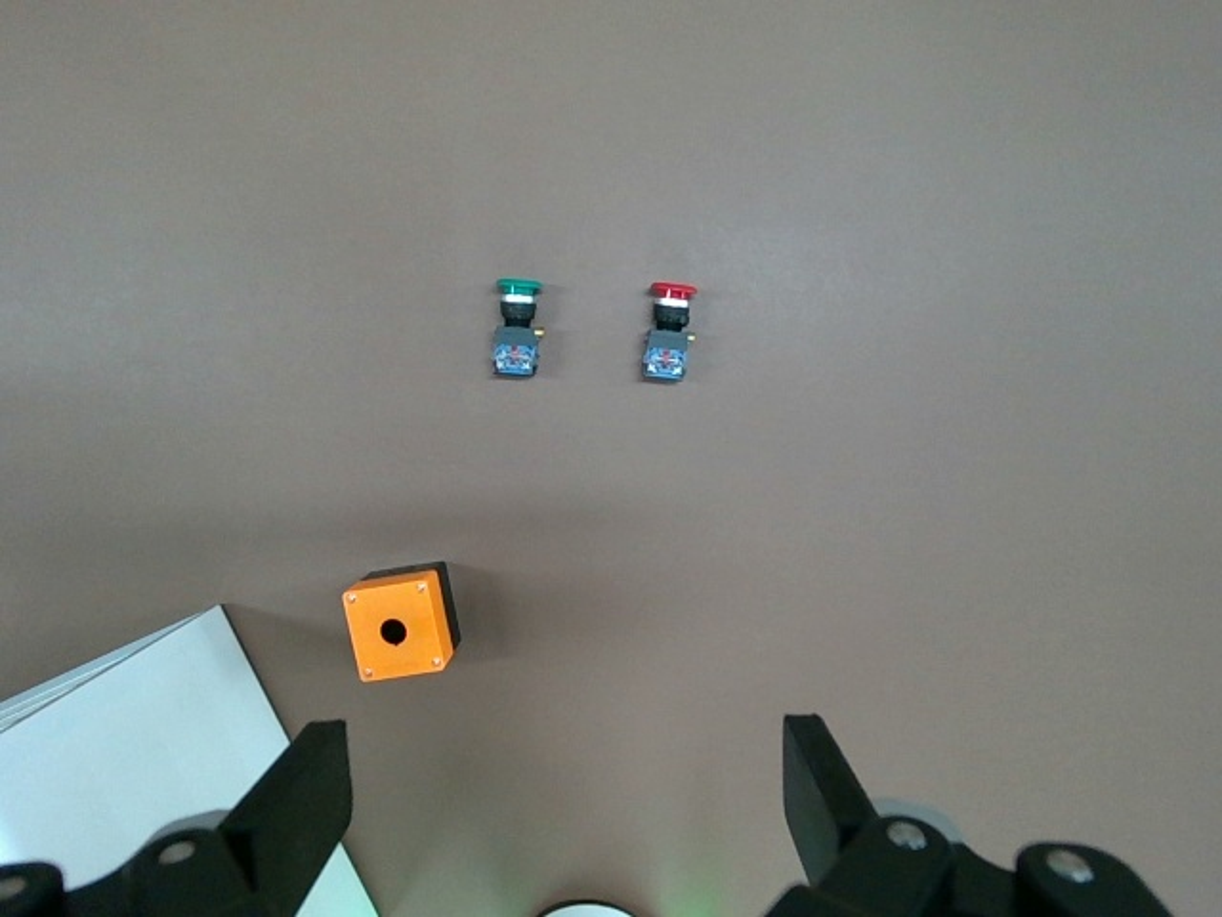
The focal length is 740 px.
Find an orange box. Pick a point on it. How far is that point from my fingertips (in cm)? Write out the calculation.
Where the fingertips would meet: pixel (566, 730), depth ~ 16.4 cm
Orange box: pixel (401, 610), depth ~ 60.1 cm
Forward = object depth - fingertip depth = 60.1 - 16.4 = 43.7 cm
Right of the fingertips ~ -16.3 cm
Down from the fingertips ~ 6.2 cm
Distance = sqrt(forward**2 + right**2 + down**2) = sqrt(43.7**2 + (-16.3)**2 + 6.2**2) = 47.1 cm
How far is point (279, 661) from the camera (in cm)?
67.3
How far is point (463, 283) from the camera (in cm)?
62.6
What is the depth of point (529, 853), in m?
0.693
